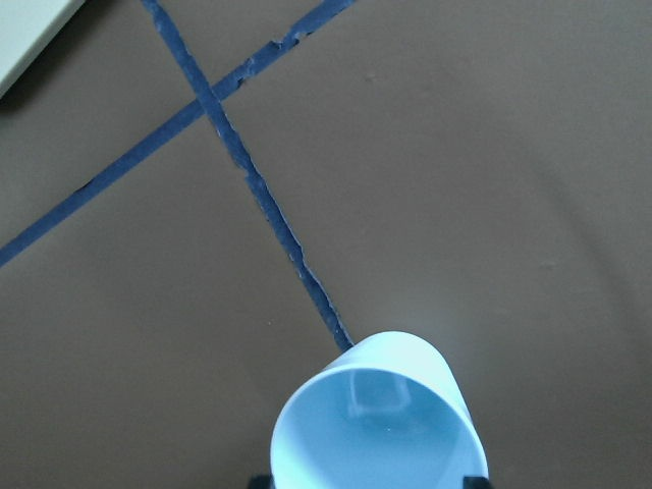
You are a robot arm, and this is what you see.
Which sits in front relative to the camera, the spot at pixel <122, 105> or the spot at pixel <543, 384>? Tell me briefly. The spot at pixel <543, 384>, I think.
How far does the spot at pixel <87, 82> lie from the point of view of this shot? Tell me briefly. Somewhere near 27.5 cm.
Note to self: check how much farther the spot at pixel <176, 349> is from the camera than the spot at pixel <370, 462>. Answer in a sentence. It's 6.2 cm farther away.
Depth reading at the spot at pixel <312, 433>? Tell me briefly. 19.8 cm, roughly.
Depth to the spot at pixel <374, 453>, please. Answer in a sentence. Its depth is about 21.9 cm.
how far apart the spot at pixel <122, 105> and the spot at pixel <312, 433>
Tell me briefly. About 20.7 cm, straight-line.
